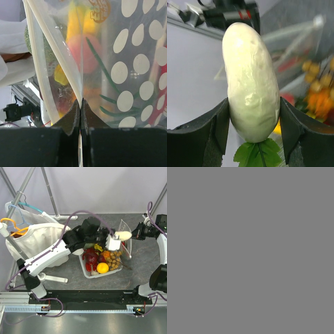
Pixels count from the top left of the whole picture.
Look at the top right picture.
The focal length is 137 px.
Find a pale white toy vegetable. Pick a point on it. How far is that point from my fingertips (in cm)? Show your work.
Where the fingertips would meet: at (255, 101), depth ≈ 14.9 cm
Pale white toy vegetable: at (251, 87), depth ≈ 12.5 cm
Forward = object depth − fingertip depth = 12.5 − 14.9 = -2.4 cm
Right of the fingertips ≈ -0.3 cm
Down from the fingertips ≈ -1.6 cm
Total distance = √(forward² + right² + down²) = √((-2.4)² + (-0.3)² + (-1.6)²) = 2.9 cm
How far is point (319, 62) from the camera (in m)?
0.434
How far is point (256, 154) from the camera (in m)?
0.135
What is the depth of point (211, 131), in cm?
8.2
